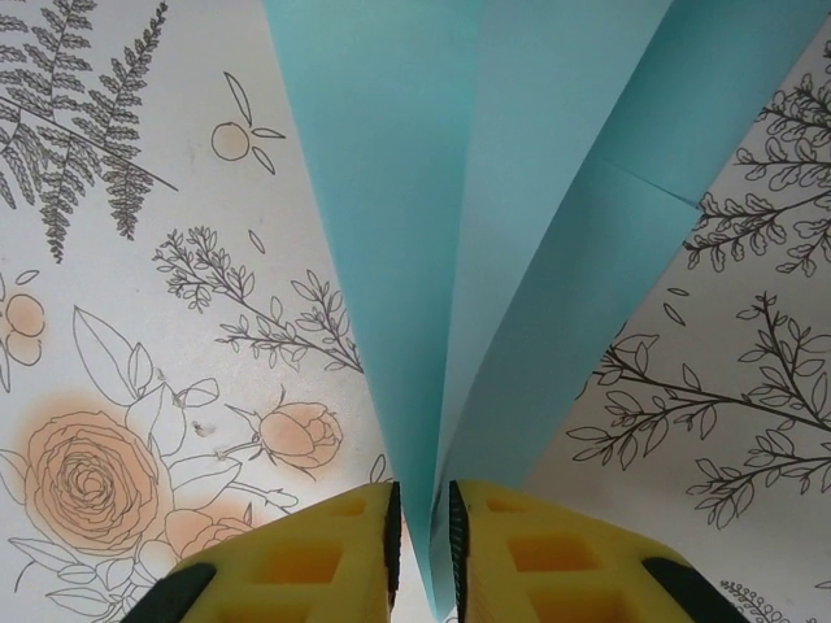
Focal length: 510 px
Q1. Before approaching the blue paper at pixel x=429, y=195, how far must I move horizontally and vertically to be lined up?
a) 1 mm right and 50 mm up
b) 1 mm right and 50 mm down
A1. a) 1 mm right and 50 mm up

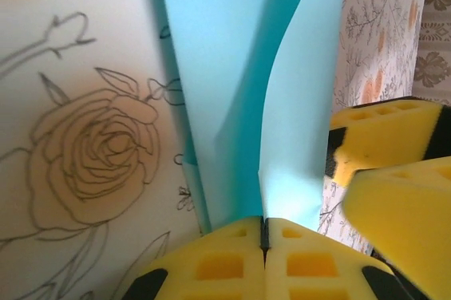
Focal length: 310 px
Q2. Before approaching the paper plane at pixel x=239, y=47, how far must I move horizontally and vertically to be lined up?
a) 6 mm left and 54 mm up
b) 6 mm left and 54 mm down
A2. a) 6 mm left and 54 mm up

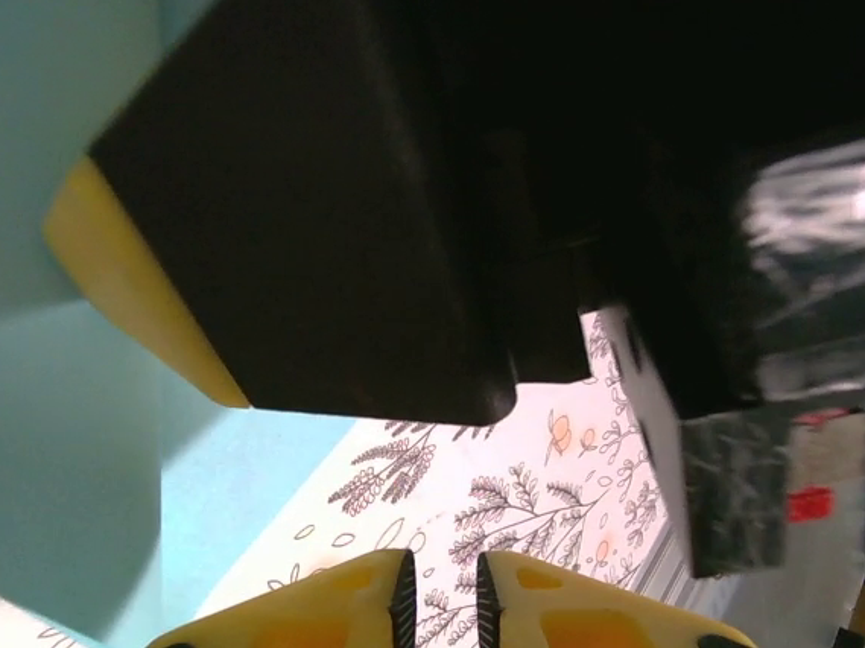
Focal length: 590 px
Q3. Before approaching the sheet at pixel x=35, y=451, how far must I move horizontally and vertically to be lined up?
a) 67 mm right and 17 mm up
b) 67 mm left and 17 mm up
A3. b) 67 mm left and 17 mm up

